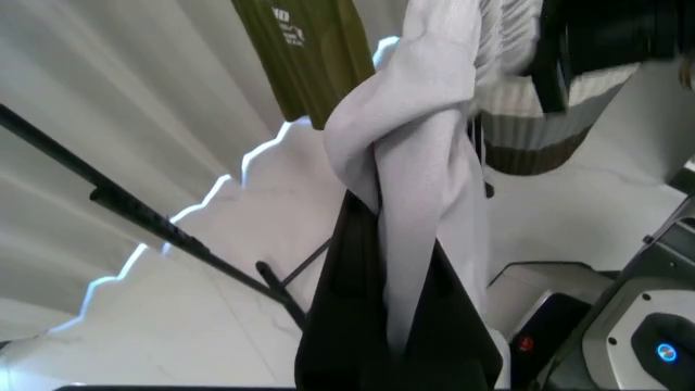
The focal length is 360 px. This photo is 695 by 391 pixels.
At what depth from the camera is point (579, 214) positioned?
1.08 metres

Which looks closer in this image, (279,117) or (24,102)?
(24,102)

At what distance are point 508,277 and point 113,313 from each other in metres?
1.41

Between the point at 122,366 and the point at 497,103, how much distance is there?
1489 mm

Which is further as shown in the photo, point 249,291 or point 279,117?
point 279,117

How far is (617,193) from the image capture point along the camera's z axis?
1.08 m

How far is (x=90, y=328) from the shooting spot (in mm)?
1343

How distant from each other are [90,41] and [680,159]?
5.796 ft

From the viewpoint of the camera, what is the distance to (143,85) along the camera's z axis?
42.84 inches

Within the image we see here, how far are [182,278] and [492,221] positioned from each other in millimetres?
1148

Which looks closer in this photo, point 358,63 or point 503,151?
point 358,63

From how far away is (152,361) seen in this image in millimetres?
1208

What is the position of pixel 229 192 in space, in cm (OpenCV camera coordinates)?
(-49.8, -2.1, 150.9)

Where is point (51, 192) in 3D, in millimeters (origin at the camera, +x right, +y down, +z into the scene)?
(-931, -16, 1096)

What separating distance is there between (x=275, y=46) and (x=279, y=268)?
83.9 cm

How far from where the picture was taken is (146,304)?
4.369ft

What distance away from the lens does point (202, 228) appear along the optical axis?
4.766 feet

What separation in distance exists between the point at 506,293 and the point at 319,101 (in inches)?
23.32

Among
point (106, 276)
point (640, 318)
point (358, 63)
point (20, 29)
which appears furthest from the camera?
point (106, 276)

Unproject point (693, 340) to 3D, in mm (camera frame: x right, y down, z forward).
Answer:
(344, 141, 346)

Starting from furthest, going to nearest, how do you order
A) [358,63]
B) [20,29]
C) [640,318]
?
1. [20,29]
2. [358,63]
3. [640,318]

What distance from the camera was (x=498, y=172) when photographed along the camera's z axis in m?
1.22

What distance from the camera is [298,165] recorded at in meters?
1.49
